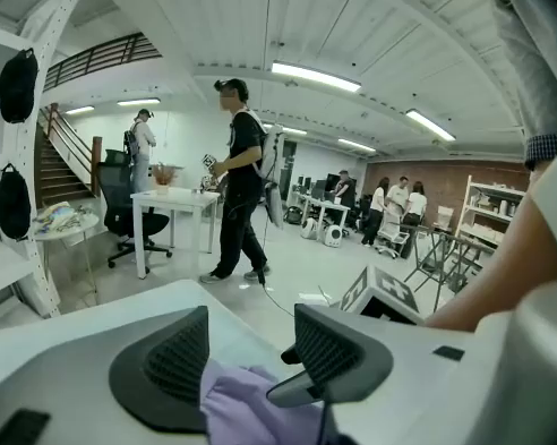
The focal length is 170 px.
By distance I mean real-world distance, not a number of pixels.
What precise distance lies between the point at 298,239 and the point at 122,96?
5.479 metres

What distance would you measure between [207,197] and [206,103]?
328.6 cm

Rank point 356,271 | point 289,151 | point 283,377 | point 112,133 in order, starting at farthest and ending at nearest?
1. point 289,151
2. point 112,133
3. point 356,271
4. point 283,377

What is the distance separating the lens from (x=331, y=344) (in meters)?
0.066

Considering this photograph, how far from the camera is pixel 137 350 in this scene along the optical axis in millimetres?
37

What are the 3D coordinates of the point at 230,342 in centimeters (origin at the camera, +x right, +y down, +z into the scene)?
(-9.3, 25.5, 30.4)

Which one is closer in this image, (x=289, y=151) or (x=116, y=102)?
(x=116, y=102)

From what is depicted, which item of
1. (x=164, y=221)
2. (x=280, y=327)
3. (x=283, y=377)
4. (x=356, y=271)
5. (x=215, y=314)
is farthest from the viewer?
(x=356, y=271)

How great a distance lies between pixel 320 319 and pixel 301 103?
4359mm

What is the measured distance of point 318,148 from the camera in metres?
5.587

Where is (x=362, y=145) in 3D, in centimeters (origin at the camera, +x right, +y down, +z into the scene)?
(245.3, -217.1, 452.2)

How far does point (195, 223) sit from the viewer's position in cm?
116.0

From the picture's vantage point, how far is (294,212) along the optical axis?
4.401 metres

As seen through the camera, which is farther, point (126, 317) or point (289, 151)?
point (289, 151)

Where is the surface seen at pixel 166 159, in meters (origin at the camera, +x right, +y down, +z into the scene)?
(-2.610, -1.556, 3.384)

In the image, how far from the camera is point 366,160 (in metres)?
5.928

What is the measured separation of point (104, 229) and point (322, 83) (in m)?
3.712

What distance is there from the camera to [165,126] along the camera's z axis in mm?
3199

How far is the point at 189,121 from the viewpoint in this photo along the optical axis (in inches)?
129.92

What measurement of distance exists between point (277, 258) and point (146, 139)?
2.761 meters

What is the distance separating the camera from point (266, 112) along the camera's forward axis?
13.876ft

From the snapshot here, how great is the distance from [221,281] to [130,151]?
2437 mm

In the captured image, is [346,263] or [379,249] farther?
[379,249]
